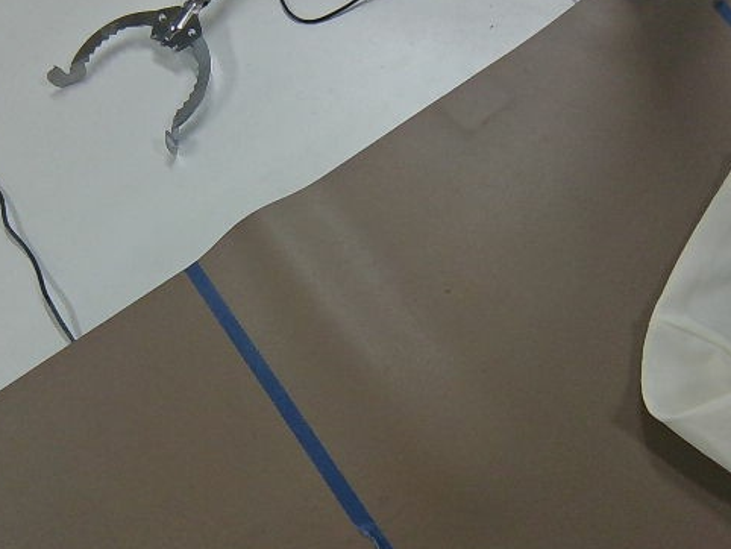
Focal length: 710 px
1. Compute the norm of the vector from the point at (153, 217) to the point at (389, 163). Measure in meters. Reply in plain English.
About 0.231 m apart.
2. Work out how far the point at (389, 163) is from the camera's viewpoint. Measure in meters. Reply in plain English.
0.473 m or so.
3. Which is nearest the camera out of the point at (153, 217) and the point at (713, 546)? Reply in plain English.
The closer one is the point at (713, 546).
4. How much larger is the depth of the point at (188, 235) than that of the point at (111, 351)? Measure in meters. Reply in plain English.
Close to 0.144 m.
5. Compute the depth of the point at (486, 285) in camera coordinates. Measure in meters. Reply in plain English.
I'd say 0.434 m.
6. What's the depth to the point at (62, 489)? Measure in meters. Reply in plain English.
It's 0.412 m away.
